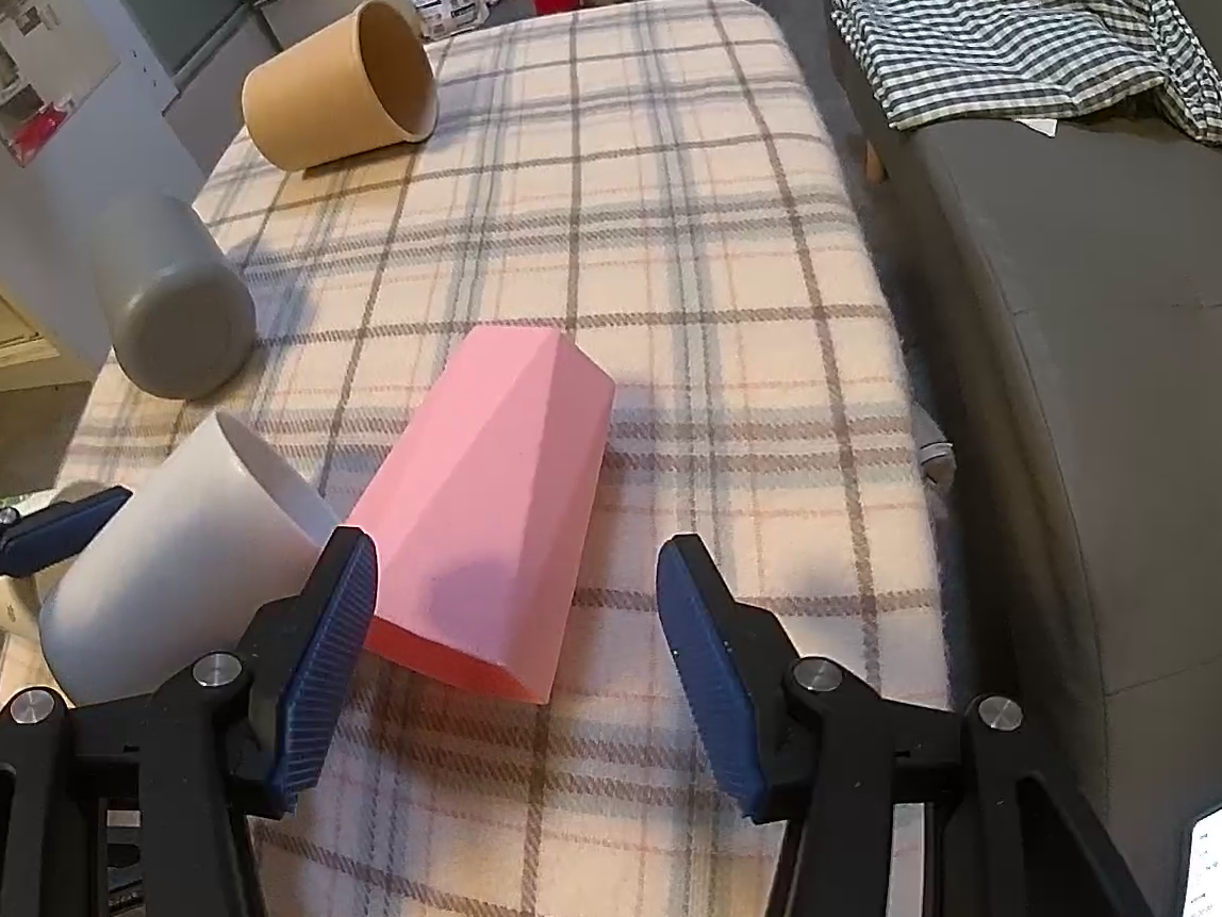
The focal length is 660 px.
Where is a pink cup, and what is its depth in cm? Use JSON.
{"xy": [474, 513], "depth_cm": 15.3}
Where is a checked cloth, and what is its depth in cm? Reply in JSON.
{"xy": [1011, 42], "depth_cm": 53.1}
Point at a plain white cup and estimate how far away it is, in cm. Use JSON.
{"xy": [226, 533], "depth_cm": 15.9}
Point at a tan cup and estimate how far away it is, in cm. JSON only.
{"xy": [356, 85], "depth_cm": 30.5}
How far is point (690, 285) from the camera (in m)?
0.245
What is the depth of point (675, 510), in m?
0.197
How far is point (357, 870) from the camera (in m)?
0.154
